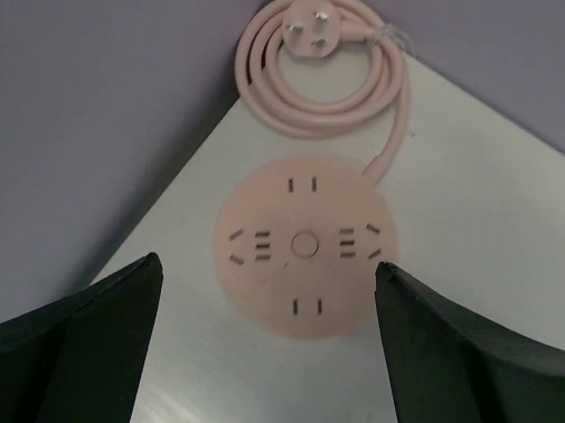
Prompt: Which would take less wrapping paper to cover completely, the pink three-pin plug or the round pink plastic socket disc?
A: the round pink plastic socket disc
B: the pink three-pin plug
Response: B

Prompt: After setting the jaws for the pink three-pin plug and then reaching for the round pink plastic socket disc, is the jaw gap too wide or too narrow?
A: too wide
B: too narrow
Response: B

